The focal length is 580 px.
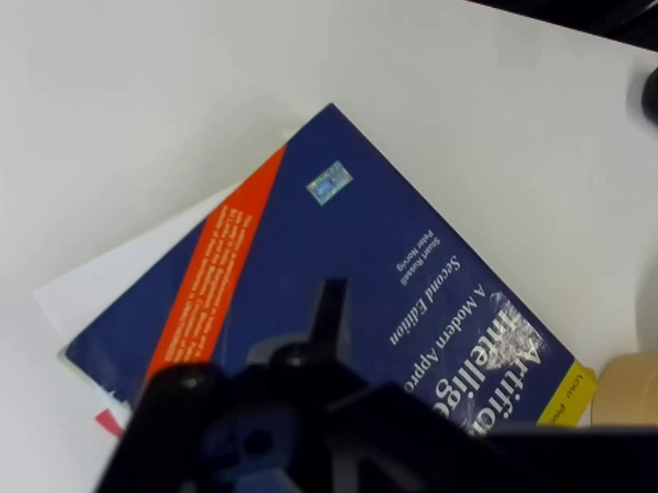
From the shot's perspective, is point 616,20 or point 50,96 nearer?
point 50,96

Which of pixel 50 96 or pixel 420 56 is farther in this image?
pixel 420 56

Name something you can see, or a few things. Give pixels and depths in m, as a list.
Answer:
- book (351, 239): 0.312 m
- white paper (122, 275): 0.272 m

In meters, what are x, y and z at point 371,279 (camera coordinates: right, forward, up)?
(0.023, 0.313, -0.018)

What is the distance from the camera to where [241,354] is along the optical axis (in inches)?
11.19

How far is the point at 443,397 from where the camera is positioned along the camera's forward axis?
1.045 feet

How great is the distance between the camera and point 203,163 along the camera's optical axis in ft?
1.100

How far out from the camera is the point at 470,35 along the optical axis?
0.408 m

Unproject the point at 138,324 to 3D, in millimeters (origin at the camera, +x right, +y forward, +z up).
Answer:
(-84, 270, -34)

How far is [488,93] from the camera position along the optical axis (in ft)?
1.337

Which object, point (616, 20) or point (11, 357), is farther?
point (616, 20)

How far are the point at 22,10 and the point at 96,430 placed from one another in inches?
8.52

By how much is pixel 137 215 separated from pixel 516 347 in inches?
8.94

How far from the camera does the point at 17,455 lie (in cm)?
29.0

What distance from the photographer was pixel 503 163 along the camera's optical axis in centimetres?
40.5

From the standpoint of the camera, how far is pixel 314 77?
36.3 cm

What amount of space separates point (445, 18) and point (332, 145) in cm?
15.9

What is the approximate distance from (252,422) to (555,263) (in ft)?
1.132
